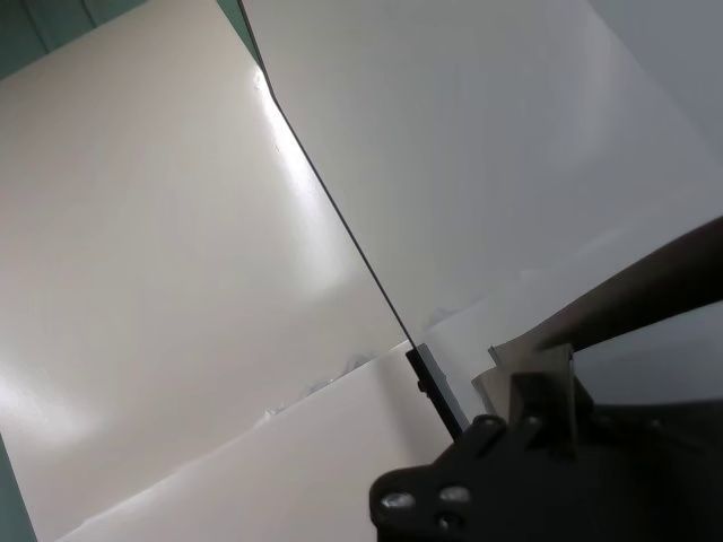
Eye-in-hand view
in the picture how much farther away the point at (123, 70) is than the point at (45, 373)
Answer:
about 0.8 feet
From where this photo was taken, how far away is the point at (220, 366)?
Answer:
about 4.3 feet
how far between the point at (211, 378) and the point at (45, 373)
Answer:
about 1.1 feet
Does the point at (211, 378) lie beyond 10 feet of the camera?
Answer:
no
